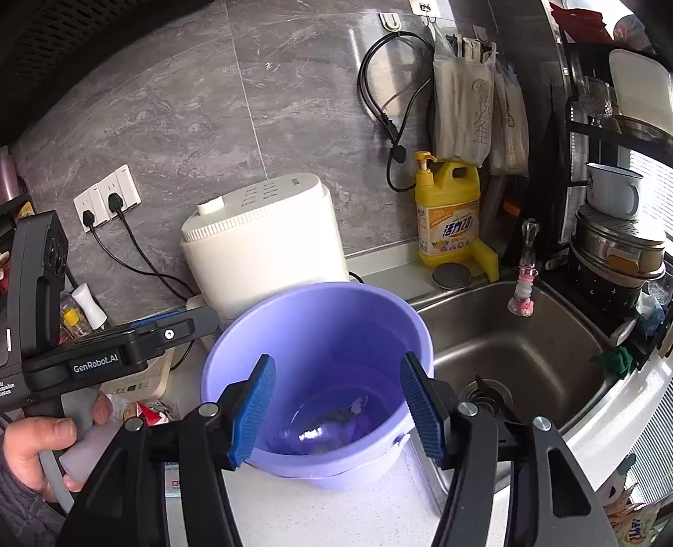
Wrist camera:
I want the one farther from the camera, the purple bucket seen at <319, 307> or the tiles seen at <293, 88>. the tiles
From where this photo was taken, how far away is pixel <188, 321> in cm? 14.3 centimetres
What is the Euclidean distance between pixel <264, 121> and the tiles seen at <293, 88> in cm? 7.9 centimetres
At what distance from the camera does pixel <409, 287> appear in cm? 50.9 centimetres
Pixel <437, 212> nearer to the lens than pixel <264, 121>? no
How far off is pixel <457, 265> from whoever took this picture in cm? 51.2 centimetres
